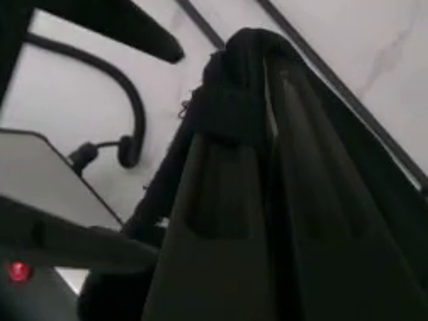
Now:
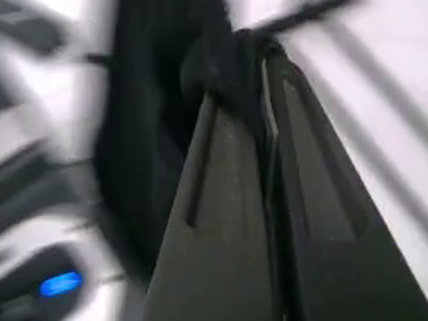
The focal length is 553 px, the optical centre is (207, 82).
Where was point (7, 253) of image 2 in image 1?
out of view
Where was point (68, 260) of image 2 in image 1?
out of view
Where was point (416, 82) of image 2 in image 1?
[304, 8]
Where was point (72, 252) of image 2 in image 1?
out of view
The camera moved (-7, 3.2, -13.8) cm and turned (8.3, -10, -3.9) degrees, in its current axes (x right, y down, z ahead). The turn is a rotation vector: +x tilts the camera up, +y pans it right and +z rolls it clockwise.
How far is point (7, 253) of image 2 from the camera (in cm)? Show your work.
Same point in image 1: out of view, so can't triangulate
Depth ≈ 52.5 cm
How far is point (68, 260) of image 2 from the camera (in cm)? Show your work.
Same point in image 1: out of view, so can't triangulate
Depth ≈ 51.9 cm
